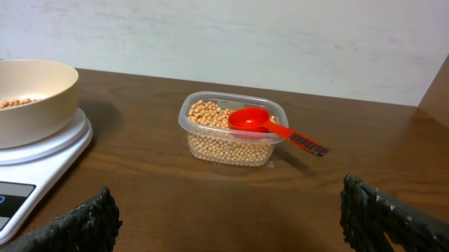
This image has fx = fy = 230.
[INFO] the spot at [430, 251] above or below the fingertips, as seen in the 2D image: below
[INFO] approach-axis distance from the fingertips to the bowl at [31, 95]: 0.269 m
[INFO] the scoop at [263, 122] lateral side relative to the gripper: right
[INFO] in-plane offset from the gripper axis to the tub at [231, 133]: 0.011 m right / 0.063 m down
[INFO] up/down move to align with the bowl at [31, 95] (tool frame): 0.034 m down
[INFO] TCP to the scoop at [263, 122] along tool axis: 0.233 m
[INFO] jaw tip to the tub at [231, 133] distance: 0.206 m
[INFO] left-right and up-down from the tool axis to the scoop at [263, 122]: 0.058 m right / 0.064 m down
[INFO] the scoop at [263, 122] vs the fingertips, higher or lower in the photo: higher
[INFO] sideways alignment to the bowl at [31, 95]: 0.302 m left
